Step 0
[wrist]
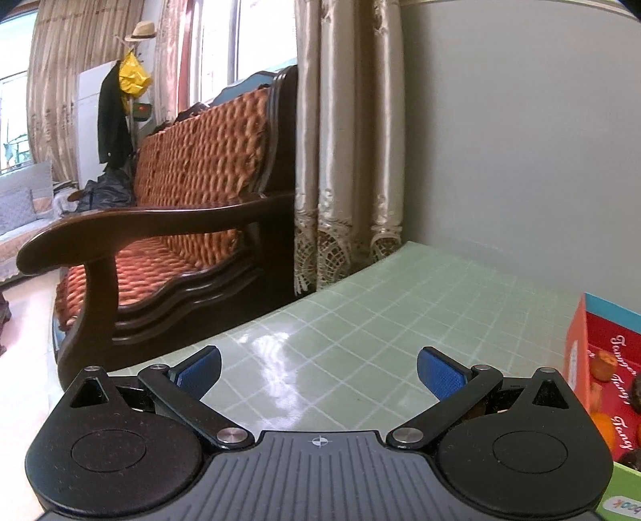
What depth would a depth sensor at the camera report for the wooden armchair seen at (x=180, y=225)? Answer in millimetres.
466mm
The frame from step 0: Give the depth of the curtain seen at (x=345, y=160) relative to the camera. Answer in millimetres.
499mm
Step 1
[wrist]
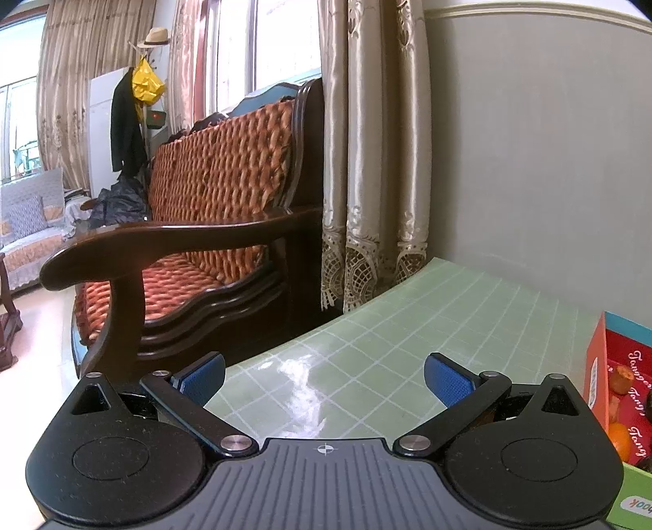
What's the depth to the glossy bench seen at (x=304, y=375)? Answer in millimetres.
261mm
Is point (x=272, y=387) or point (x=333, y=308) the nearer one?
Point (x=272, y=387)
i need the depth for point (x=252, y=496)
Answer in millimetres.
44mm
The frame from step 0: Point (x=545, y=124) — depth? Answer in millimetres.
338mm
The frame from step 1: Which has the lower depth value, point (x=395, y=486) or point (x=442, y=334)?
Point (x=395, y=486)
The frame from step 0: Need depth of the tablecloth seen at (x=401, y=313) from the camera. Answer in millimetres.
311mm
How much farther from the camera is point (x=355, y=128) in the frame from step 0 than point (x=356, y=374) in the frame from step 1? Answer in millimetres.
229mm
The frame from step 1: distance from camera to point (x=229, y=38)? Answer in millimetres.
1183mm
